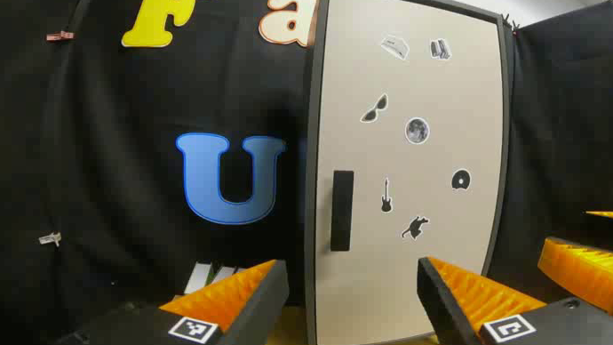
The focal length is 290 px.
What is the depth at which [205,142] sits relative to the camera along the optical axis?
0.808 metres

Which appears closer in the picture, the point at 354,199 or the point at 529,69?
the point at 354,199

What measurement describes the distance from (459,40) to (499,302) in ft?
1.834

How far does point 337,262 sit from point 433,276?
0.366m

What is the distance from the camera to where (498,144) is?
476mm

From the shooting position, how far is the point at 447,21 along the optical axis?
1.449 feet

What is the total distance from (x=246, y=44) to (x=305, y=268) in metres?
0.750

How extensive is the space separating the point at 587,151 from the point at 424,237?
0.874 m

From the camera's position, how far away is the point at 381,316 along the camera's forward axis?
0.502m

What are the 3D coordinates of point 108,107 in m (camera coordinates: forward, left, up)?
(0.717, 0.635, 0.194)

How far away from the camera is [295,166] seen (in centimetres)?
87.0

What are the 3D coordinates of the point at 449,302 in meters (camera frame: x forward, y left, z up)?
(0.097, -0.056, -0.065)

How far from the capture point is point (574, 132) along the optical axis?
0.718 m

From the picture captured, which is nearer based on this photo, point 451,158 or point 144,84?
point 451,158

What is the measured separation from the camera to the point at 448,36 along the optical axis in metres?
0.445

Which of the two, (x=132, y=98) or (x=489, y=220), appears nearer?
(x=489, y=220)

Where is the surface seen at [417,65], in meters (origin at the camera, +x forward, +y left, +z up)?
(0.444, -0.195, 0.215)

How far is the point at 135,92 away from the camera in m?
0.739

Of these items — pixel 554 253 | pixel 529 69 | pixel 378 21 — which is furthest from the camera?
pixel 529 69

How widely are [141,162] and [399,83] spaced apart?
75.6 centimetres

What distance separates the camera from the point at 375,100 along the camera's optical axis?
44.4cm

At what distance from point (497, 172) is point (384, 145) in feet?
0.869

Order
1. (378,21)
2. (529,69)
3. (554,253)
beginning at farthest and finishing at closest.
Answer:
(529,69) > (378,21) > (554,253)
